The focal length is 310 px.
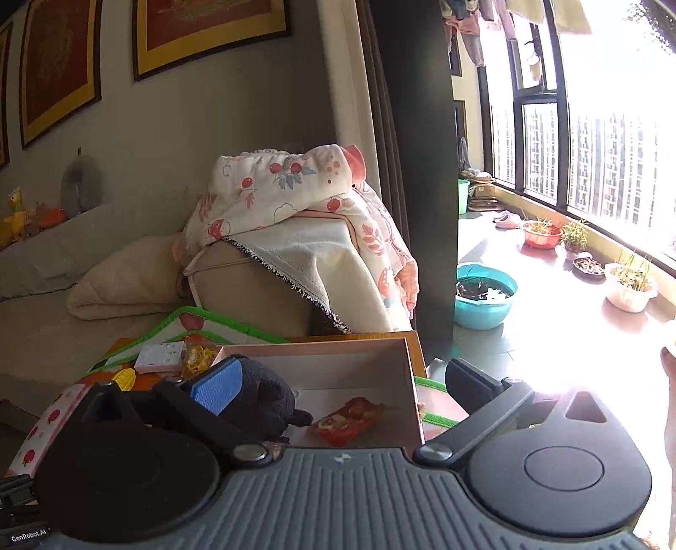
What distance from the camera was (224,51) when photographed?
3.039ft

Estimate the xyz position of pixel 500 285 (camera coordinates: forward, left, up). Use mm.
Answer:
(1335, -732, -1)

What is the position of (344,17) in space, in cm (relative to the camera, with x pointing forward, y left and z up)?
(54.8, -0.6, 63.5)

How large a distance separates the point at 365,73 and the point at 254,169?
1.272ft

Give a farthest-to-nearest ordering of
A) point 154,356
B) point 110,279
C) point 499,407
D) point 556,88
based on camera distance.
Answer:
point 556,88, point 110,279, point 154,356, point 499,407

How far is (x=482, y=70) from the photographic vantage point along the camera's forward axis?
254.3 centimetres

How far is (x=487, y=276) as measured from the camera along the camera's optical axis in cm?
139.1

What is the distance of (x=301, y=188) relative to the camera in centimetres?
45.6

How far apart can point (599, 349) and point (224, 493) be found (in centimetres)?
149.2

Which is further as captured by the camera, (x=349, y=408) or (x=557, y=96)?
(x=557, y=96)

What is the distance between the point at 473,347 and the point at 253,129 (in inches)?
47.67

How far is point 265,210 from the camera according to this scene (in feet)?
1.512

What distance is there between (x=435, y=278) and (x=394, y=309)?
0.568m

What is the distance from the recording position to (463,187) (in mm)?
2728

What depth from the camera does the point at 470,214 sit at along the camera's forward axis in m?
2.753

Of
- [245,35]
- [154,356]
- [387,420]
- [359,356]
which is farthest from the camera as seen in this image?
[245,35]

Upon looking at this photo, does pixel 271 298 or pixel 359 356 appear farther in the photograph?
pixel 271 298

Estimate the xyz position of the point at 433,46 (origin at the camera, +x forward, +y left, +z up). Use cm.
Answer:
(71.3, -27.2, 71.2)

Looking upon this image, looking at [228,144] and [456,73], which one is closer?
[228,144]

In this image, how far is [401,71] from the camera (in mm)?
705

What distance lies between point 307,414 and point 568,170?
2.624 meters

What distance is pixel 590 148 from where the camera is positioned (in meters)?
1.600

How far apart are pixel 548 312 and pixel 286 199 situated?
1378mm
